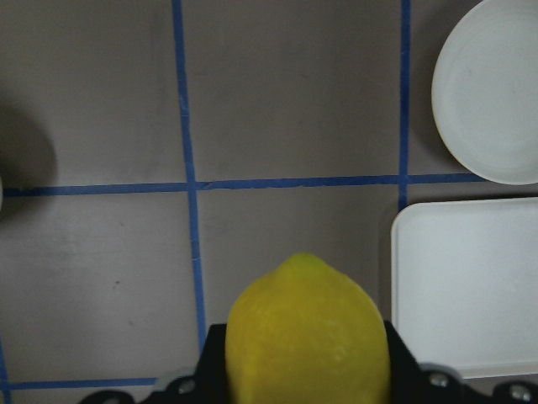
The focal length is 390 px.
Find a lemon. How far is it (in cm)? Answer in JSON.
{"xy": [307, 338], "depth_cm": 11.9}
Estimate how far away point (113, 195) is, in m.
0.438
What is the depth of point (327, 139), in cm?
43.1
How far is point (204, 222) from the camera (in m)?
0.446
